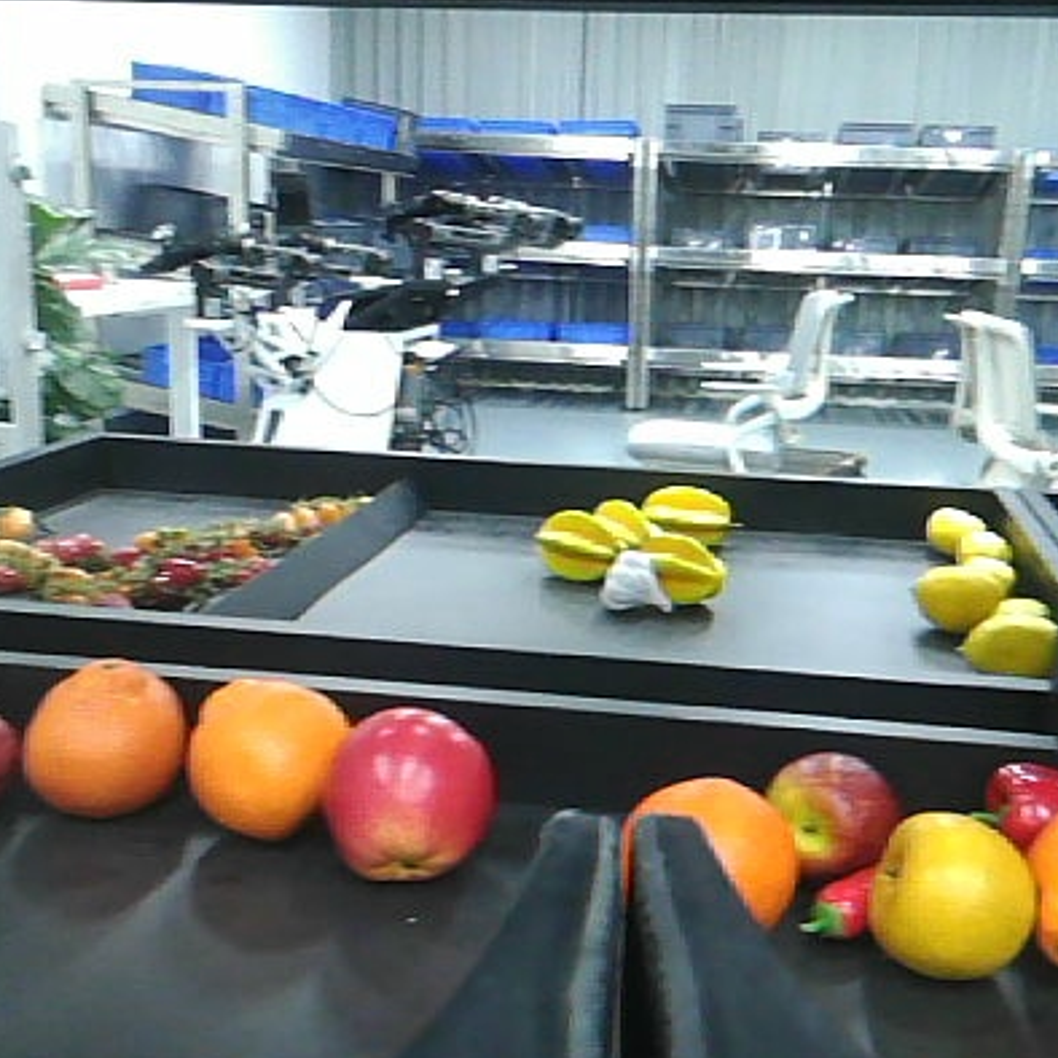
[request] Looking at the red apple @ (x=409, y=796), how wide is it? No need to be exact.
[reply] 10 centimetres.
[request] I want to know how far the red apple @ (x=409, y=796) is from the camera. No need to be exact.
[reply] 73 centimetres.
